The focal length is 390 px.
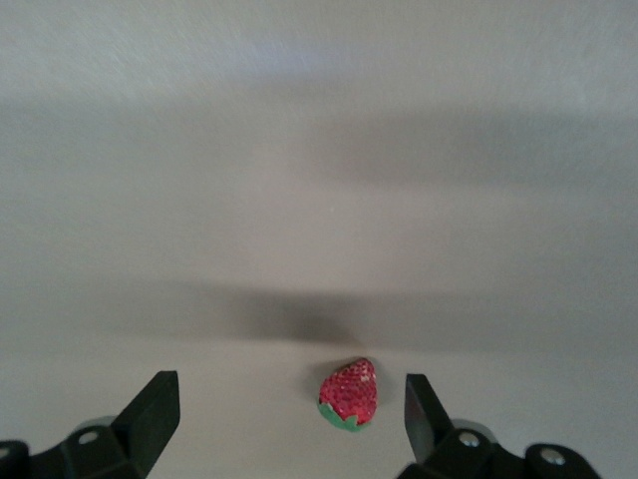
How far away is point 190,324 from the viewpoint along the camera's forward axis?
212 millimetres

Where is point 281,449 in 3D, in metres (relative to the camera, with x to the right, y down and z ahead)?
(-0.025, 0.132, 0.243)

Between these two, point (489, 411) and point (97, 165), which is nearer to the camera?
point (97, 165)

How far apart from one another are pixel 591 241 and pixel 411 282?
0.286 ft

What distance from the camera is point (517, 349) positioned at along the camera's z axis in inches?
8.14

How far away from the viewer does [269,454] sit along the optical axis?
244mm

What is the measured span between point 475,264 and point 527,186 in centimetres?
4.4

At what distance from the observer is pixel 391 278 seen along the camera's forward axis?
0.20 m

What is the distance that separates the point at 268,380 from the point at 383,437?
0.263 ft

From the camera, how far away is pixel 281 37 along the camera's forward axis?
0.518ft

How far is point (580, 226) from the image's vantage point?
7.10 inches

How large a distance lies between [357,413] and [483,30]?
0.18m

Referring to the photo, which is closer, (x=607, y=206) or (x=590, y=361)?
(x=607, y=206)

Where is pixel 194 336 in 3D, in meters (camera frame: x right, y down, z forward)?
(-0.071, 0.053, 0.214)

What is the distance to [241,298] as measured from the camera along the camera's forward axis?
204 mm

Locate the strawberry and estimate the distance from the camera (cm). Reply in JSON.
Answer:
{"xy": [349, 394], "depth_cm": 19.8}

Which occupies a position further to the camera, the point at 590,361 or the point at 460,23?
the point at 590,361

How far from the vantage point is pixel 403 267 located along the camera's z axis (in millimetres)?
193
